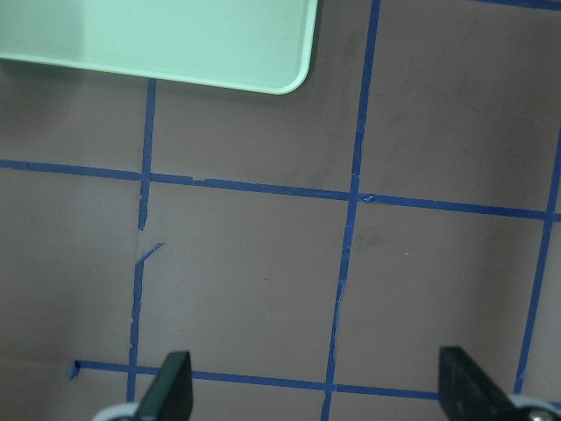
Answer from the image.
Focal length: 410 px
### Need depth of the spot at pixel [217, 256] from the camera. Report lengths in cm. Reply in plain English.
The camera is separated from the spot at pixel [217, 256] by 48.3 cm.

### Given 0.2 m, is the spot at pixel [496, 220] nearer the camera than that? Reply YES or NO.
NO

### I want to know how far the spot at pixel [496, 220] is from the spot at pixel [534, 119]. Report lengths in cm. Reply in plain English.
As the crow flies, the spot at pixel [496, 220] to the spot at pixel [534, 119] is 12.3 cm.

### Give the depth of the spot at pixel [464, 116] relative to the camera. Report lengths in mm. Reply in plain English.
The distance from the camera to the spot at pixel [464, 116] is 468 mm.

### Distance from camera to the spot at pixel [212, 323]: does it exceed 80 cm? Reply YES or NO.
NO

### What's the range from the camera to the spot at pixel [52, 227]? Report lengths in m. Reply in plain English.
Along the camera's viewing axis, the spot at pixel [52, 227] is 0.477 m out.

